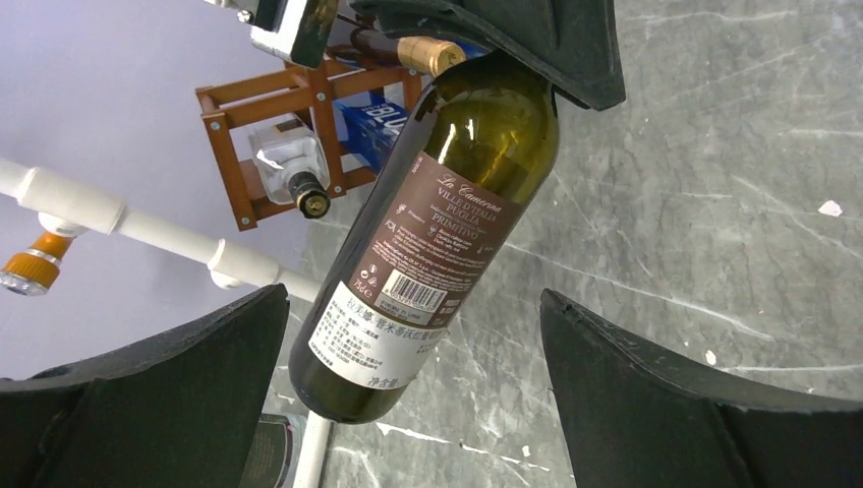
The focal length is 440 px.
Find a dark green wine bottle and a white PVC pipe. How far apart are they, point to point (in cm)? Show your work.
Dark green wine bottle: at (465, 172), depth ≈ 19.0 cm
White PVC pipe: at (315, 436), depth ≈ 47.1 cm
Difference across the image ≈ 27.4 cm
Depth difference = 47.1 - 19.0 = 28.1 cm
Distance = sqrt(difference across the image^2 + depth difference^2) = sqrt(27.4^2 + 28.1^2) = 39.2 cm
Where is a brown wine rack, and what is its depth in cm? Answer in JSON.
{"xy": [297, 90], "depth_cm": 44.1}
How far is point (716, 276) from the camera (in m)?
0.28
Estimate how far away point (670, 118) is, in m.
0.34
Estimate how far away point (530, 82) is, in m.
0.19
